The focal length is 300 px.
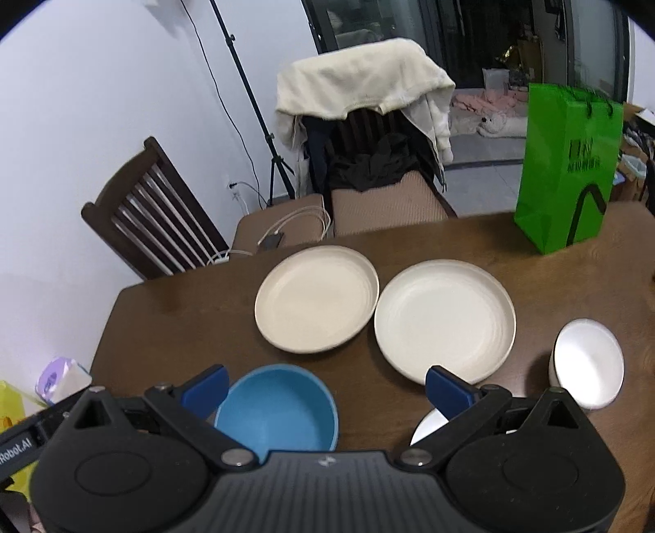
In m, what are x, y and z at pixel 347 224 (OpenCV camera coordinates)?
(0.063, -0.238, 0.999)

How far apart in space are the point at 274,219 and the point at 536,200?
92.7cm

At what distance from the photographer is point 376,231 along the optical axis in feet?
1.827

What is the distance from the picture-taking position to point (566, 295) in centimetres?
37.4

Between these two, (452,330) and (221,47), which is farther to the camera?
(221,47)

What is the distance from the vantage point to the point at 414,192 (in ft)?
3.343

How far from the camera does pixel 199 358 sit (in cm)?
48.1

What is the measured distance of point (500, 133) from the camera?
1.993 m

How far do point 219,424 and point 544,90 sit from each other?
0.612 meters

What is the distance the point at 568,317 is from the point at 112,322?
3.061 feet

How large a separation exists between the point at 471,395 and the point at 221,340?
464 millimetres

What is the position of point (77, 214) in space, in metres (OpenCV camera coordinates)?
(-0.629, -0.204, 0.547)

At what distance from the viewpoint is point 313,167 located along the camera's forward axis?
3.706ft

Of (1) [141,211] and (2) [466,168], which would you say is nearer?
(1) [141,211]

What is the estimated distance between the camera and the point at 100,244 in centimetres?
63.0

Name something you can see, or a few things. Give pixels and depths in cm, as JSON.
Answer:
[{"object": "cream garment", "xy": [364, 78], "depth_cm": 87.3}, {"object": "blue bowl", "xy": [278, 410], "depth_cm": 37.3}]

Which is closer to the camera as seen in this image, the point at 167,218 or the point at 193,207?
the point at 167,218

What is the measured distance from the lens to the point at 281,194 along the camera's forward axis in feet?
5.604
